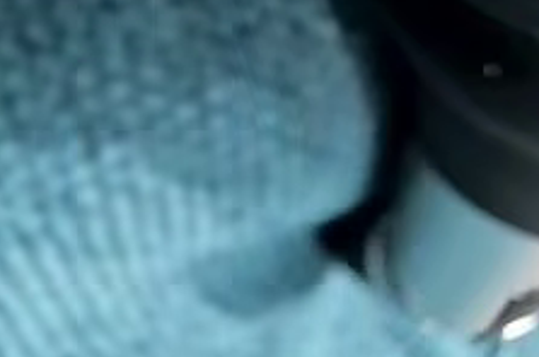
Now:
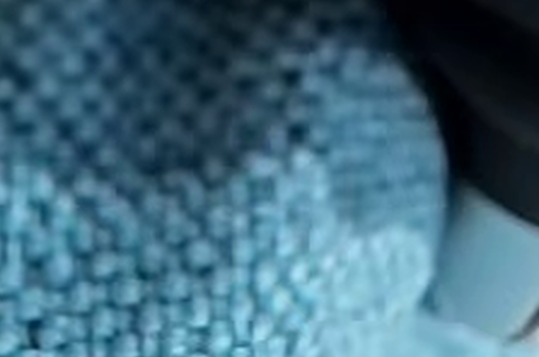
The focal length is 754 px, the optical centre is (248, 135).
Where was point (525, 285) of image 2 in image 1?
on the gripper
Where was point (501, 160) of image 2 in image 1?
on the gripper
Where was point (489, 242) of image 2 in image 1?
on the gripper
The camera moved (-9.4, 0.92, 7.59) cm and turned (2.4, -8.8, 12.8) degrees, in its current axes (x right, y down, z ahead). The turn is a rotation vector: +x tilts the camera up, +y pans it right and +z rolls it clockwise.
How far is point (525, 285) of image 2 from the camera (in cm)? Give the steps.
Match in image 1: it moves with the camera, so can't triangulate
Depth by eye ≈ 7.8 cm
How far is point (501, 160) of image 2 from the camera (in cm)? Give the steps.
Match in image 1: it moves with the camera, so can't triangulate
Depth by eye ≈ 6.8 cm
